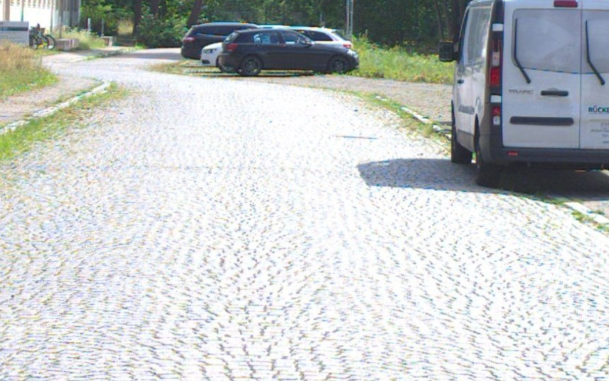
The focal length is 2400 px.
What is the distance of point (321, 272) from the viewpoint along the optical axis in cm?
1452

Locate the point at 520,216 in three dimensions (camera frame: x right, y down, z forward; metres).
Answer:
(1.77, 0.21, 19.69)

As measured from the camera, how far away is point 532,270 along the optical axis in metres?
15.4

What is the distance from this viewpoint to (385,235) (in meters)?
17.2

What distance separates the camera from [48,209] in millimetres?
18846

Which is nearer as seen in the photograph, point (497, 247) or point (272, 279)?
point (272, 279)

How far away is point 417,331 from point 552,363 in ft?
3.43

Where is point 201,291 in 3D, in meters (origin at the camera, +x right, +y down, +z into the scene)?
(-0.58, 0.56, 13.44)

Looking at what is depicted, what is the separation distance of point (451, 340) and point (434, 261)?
3.86m

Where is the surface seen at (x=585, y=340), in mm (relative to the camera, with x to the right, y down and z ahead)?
(1416, 753, 12123)

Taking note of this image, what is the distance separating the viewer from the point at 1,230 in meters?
16.9

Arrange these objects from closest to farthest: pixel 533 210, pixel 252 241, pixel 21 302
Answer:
1. pixel 21 302
2. pixel 252 241
3. pixel 533 210

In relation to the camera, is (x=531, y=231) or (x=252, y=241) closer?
(x=252, y=241)

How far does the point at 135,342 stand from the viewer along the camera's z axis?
37.0 feet

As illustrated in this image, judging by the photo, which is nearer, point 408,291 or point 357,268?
point 408,291

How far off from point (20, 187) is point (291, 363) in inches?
420

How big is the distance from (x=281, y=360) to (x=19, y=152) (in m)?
16.1

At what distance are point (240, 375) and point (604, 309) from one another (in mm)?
3786

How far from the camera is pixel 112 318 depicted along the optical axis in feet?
39.9

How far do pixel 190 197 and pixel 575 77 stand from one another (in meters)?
4.91

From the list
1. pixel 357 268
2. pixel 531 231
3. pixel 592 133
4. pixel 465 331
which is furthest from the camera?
pixel 592 133

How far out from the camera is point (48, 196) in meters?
20.1

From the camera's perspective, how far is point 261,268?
1479cm
